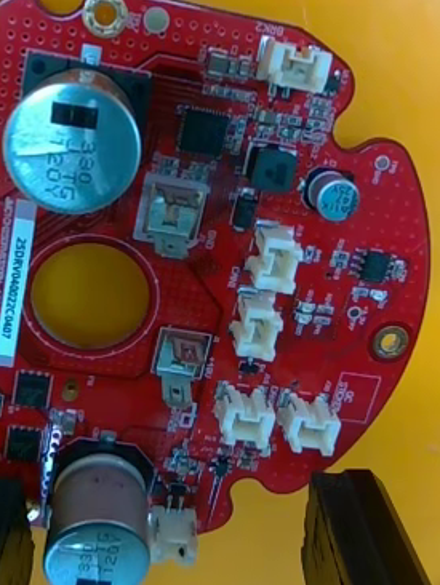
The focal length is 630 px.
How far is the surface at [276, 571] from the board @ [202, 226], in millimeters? 95 millimeters or so.
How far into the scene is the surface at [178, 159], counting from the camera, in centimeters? 8.9 centimeters from the camera.
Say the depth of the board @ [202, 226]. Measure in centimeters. Approximately 9.4 centimeters.
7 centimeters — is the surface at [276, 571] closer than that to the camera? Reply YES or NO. NO
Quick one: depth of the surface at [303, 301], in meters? The depth is 0.103 meters.
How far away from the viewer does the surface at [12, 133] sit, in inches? Depth: 2.7 inches.
